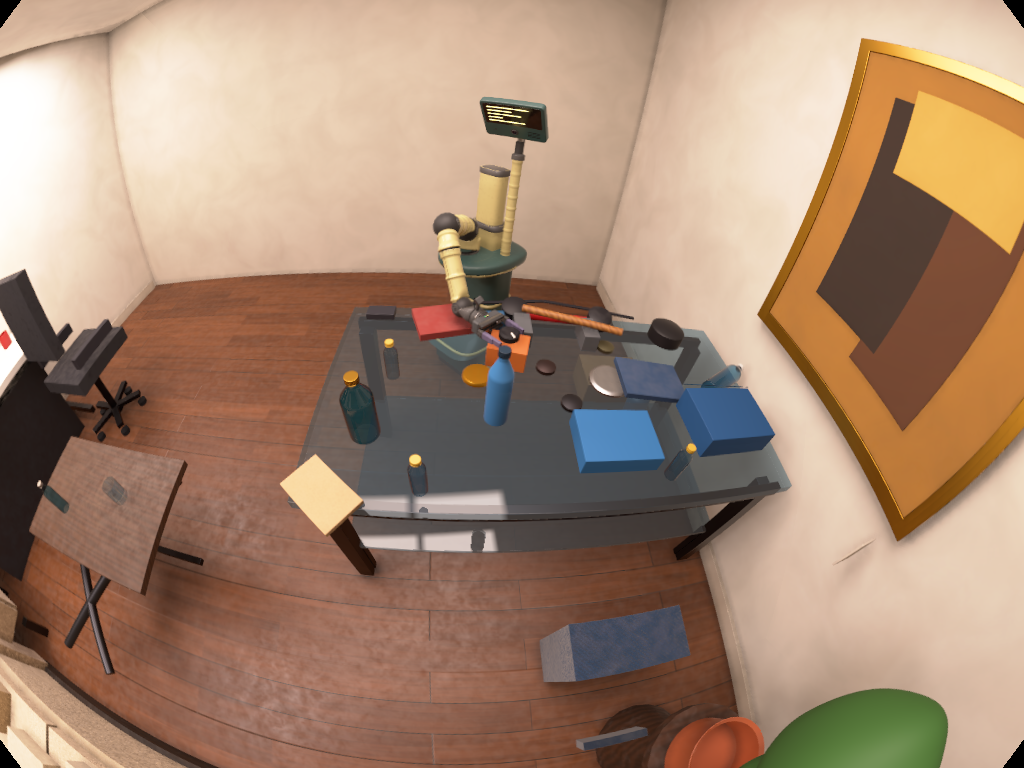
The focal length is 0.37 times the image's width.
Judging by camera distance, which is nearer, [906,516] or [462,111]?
[906,516]

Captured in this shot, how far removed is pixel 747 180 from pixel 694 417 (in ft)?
3.713

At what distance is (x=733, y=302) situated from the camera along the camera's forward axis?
147.4 cm

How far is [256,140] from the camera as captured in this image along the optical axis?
6.507 feet

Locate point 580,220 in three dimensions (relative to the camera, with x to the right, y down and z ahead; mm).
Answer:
(554, -1321, 2807)

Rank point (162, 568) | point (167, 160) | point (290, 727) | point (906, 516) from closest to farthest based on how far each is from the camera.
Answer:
point (906, 516) < point (290, 727) < point (162, 568) < point (167, 160)

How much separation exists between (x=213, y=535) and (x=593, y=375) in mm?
1840

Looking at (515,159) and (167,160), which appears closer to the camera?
(515,159)

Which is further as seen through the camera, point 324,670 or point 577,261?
point 577,261

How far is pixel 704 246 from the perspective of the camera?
65.69 inches

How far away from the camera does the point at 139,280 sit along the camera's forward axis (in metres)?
2.337

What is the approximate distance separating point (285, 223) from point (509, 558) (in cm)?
299.1

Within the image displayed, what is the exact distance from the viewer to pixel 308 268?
287.0 cm

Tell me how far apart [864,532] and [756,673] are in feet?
2.616

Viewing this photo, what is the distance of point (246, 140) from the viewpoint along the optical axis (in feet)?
6.425

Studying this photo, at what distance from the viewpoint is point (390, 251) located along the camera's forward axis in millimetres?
2871

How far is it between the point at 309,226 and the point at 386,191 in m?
0.738

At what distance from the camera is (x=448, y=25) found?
164.7 cm

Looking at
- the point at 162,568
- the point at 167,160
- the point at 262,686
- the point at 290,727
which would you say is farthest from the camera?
the point at 167,160

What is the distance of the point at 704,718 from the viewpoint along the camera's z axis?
0.684m

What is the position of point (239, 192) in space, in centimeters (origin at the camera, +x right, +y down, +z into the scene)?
(-225.3, -158.3, 224.6)

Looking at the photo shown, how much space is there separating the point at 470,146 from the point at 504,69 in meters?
0.633

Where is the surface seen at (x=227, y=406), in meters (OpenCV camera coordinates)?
(-1.707, 0.135, 1.803)
